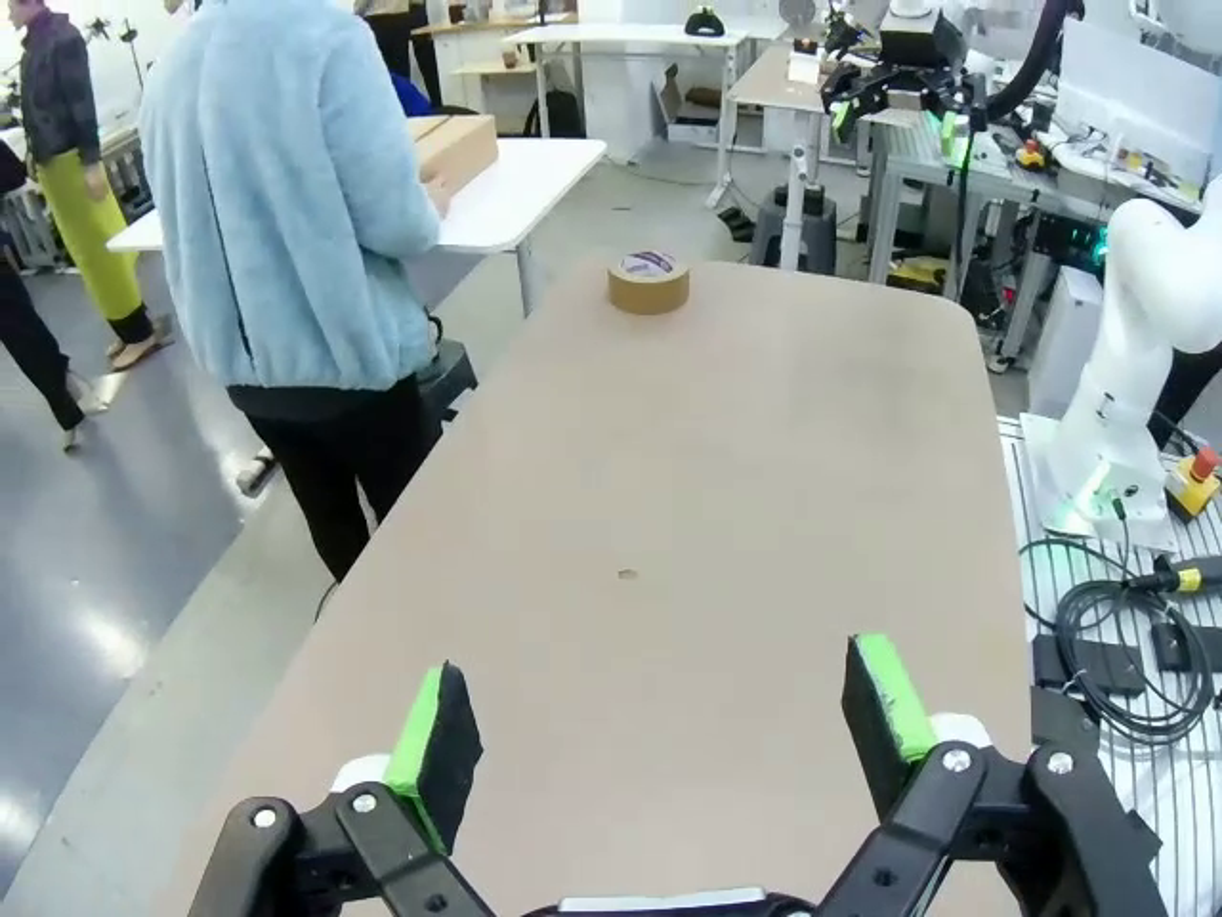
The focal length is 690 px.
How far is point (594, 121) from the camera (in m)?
3.659
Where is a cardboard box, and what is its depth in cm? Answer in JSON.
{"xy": [449, 151], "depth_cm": 124.2}
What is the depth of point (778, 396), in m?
0.752
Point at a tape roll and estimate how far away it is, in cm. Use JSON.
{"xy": [650, 281], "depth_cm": 85.9}
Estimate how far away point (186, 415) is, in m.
2.232
